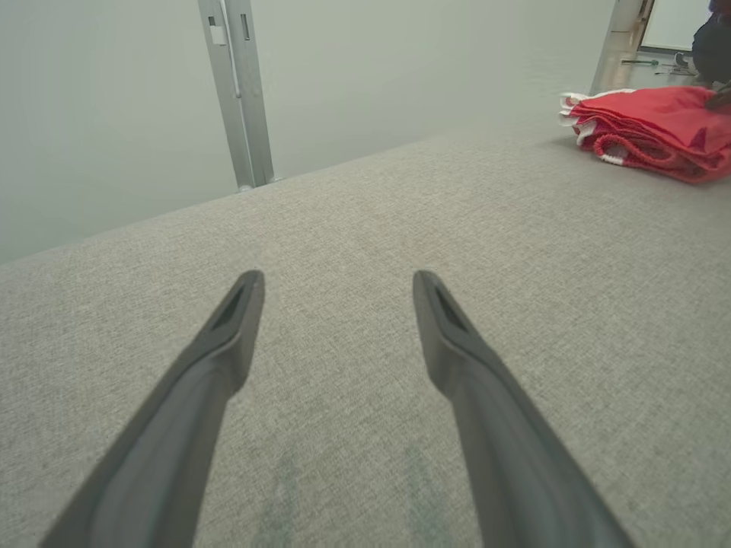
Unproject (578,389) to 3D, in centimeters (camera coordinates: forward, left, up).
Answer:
(17.5, -9.4, -5.1)

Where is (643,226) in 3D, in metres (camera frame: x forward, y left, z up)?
(0.289, -0.204, 0.035)

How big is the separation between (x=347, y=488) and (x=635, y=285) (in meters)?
0.20

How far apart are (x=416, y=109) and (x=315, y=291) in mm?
739

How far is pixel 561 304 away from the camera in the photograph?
21.7 centimetres

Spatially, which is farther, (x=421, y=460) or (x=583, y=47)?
(x=583, y=47)

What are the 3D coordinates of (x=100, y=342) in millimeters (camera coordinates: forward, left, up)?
(184, 141, -37)

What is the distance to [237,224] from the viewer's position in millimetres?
290

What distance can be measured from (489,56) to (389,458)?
100.0cm

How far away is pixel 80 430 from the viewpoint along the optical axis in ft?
0.48

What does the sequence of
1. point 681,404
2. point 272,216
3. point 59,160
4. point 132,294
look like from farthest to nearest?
point 59,160 > point 272,216 > point 132,294 > point 681,404

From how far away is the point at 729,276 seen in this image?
246mm

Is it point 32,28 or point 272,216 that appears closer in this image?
point 272,216

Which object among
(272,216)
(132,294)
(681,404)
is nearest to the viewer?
(681,404)

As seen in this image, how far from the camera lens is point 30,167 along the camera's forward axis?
1.467ft

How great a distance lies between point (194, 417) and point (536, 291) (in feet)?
0.68

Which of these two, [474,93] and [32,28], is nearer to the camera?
[32,28]

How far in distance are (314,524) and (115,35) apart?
1.975 feet

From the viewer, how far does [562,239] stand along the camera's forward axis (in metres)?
0.27

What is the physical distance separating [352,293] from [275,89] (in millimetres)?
537

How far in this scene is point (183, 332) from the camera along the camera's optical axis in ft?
0.63

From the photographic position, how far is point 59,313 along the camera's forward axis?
20.3 cm

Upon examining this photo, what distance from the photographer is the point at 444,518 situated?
13.2 centimetres
